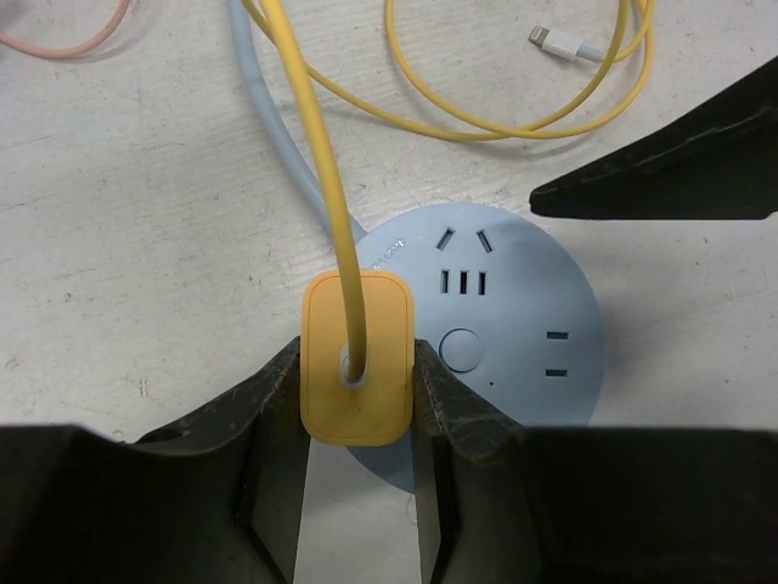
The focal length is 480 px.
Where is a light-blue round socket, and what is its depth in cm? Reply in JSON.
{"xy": [506, 304], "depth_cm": 15.8}
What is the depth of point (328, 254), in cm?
18.7
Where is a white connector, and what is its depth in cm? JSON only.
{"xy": [554, 41], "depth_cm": 19.5}
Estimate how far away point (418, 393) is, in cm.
10.4
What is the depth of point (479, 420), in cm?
8.3
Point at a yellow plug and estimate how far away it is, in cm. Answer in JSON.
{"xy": [368, 413], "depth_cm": 11.6}
